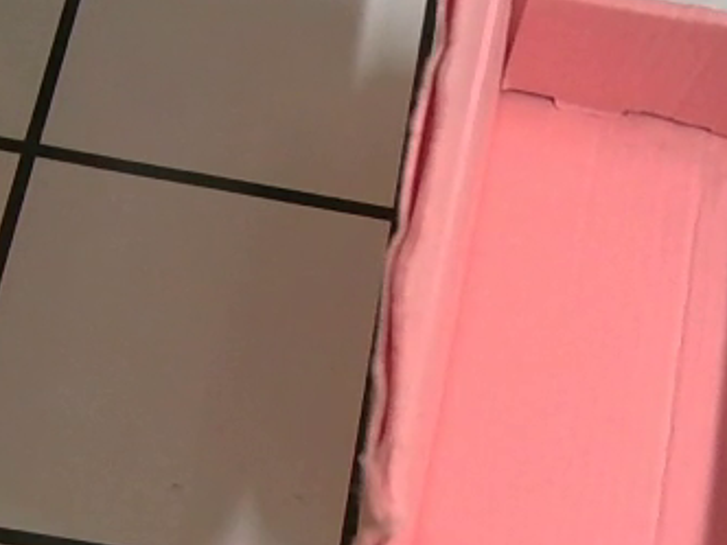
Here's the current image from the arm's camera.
Estimate the distance from the camera to point (515, 121). In millimetres, please.

roughly 246 millimetres

Next: point (535, 511) or point (647, 191), which is closer to the camera?

point (535, 511)

Camera-to-point (467, 338) range (millimetres)?

roughly 224 millimetres

how far is point (467, 338) from point (200, 106) in real life
In millimetres, please.

roughly 97 millimetres

what depth is point (550, 500) at
In millimetres, please.

roughly 212 millimetres

How far is point (200, 106) from me, looking through this camera (millimetres)?

roughly 244 millimetres

camera to point (631, 353) distance pls
In millimetres, please.

roughly 227 millimetres

